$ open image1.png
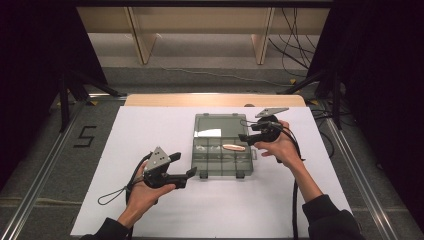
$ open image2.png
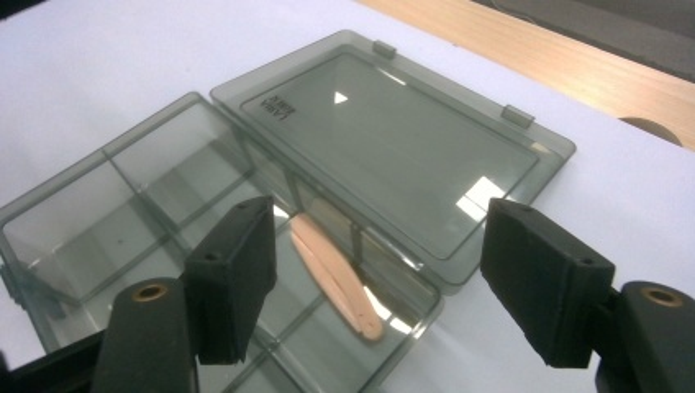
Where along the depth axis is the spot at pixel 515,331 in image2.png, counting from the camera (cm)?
Around 17.5 centimeters
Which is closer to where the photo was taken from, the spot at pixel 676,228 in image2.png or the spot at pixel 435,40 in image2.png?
The spot at pixel 676,228 in image2.png
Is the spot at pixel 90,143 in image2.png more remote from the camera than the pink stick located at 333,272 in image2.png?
Yes
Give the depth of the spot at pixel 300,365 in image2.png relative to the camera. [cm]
Around 17.3 centimeters
